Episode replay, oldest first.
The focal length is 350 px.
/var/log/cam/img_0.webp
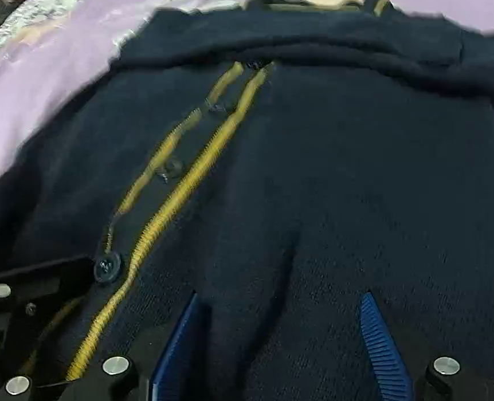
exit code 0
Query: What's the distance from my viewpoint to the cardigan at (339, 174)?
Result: 15.4 centimetres
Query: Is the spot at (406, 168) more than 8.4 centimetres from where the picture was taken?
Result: yes
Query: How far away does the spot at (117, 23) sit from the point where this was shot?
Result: 40.5 centimetres
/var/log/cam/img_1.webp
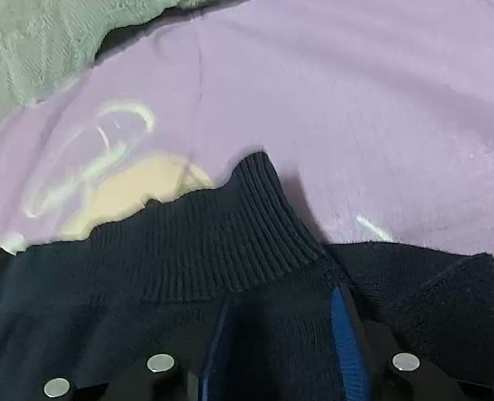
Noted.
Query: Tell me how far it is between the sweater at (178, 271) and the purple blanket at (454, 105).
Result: 14.8 centimetres
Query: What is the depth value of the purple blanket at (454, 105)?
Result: 14.3 centimetres
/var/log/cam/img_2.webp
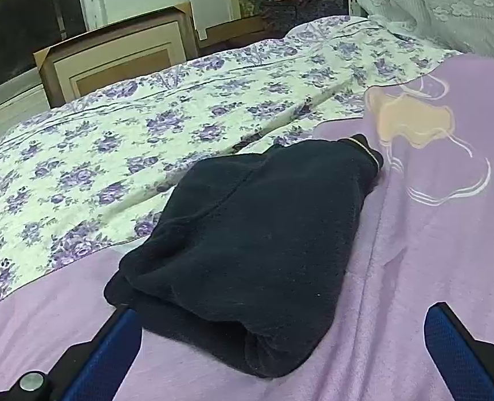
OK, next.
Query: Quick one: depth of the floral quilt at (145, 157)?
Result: 45.8 centimetres
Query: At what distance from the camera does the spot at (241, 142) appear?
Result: 44.1 centimetres
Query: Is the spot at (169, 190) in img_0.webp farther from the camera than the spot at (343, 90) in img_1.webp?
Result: no
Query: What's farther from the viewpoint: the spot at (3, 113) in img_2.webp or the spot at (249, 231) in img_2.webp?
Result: the spot at (3, 113) in img_2.webp
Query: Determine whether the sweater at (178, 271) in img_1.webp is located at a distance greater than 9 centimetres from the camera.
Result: yes
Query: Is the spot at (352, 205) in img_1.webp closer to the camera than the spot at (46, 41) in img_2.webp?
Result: yes
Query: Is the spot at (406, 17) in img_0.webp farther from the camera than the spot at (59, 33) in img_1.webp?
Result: no
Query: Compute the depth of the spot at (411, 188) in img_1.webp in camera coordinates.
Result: 13.1 centimetres
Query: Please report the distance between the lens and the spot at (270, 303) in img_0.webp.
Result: 11.7 centimetres
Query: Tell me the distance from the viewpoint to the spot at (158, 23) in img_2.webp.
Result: 126.7 centimetres
